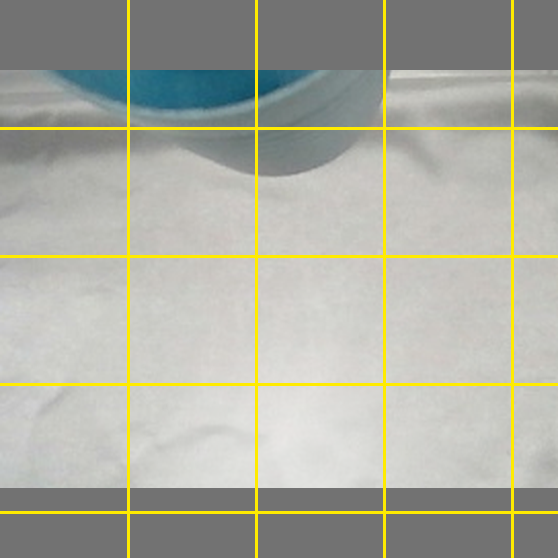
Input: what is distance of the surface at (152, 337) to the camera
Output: The surface at (152, 337) has a depth from the camera of 18.0 inches.
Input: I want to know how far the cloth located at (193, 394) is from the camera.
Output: The cloth located at (193, 394) lies at roughly 17.9 inches from the camera.
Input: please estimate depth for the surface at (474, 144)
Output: The camera depth at the surface at (474, 144) is 17.4 inches.
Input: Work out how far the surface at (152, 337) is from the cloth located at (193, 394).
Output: The 3D distance between the surface at (152, 337) and the cloth located at (193, 394) comes to 1.6 inches.
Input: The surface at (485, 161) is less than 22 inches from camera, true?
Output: Yes.
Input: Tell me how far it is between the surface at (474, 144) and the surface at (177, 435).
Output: The distance from the surface at (474, 144) to the surface at (177, 435) is 9.2 inches.
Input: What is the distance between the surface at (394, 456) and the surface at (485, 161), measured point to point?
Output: Measured point to point, the surface at (394, 456) and the surface at (485, 161) are 6.9 inches apart.
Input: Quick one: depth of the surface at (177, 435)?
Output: The depth of the surface at (177, 435) is 17.9 inches.
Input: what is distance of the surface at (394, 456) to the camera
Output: The camera sees the surface at (394, 456) at a depth of 17.6 inches.
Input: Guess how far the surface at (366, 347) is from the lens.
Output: Seen from the camera, the surface at (366, 347) lies at a depth of 17.7 inches.
